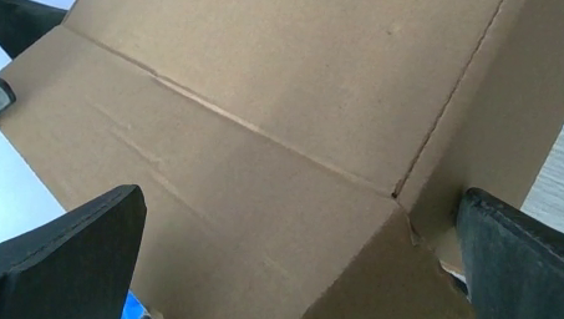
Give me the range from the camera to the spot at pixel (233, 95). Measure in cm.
About 16.7 centimeters.
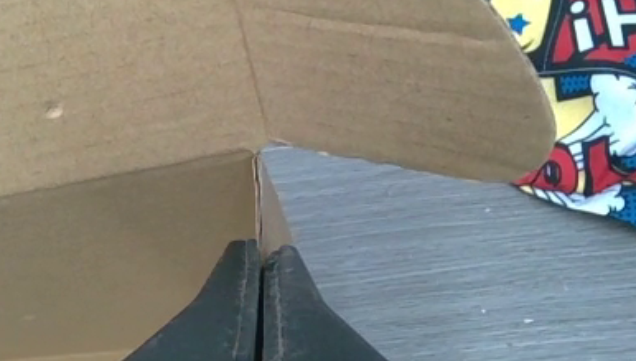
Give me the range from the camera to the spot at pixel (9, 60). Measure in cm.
About 11.9 centimeters.
